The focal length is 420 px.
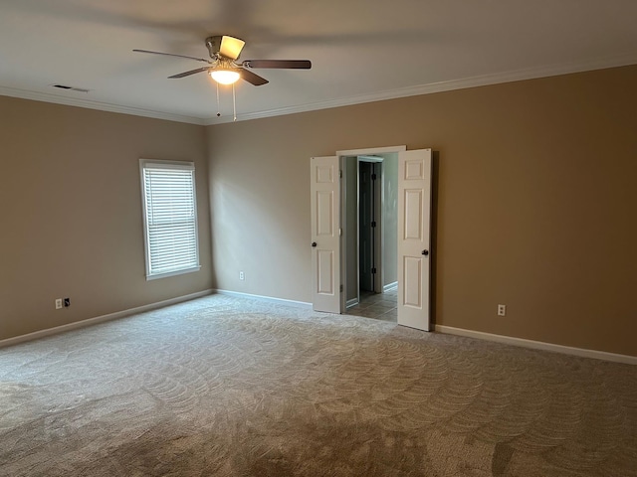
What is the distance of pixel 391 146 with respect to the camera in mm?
5000

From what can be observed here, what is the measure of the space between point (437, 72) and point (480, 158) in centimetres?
102

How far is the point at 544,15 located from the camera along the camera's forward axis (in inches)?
109

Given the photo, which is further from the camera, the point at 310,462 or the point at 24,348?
the point at 24,348

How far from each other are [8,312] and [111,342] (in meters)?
1.17

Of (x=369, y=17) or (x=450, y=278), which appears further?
(x=450, y=278)

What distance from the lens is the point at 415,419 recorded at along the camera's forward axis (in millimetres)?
2955

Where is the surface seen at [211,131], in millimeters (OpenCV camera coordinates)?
(-1704, -1704, 6637)

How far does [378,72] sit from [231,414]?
334 centimetres

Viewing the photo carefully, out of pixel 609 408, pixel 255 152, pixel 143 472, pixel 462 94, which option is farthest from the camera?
pixel 255 152

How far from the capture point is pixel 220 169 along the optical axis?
6.60 metres

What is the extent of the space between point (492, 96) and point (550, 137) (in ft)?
2.37

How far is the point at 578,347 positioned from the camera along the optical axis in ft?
13.4

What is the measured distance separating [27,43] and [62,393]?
2.78 meters

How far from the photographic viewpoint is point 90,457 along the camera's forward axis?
8.41 feet

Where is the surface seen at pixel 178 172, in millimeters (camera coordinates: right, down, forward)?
(-2107, -997, 6281)

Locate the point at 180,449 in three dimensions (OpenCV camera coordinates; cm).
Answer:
(-87, 134, 263)

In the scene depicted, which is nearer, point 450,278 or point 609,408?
point 609,408

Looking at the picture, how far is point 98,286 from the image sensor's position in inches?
212

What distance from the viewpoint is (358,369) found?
3.81 meters

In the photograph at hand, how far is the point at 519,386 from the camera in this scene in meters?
3.44

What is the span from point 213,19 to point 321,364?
2.98m

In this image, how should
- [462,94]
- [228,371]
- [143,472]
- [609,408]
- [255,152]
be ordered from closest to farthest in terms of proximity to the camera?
1. [143,472]
2. [609,408]
3. [228,371]
4. [462,94]
5. [255,152]
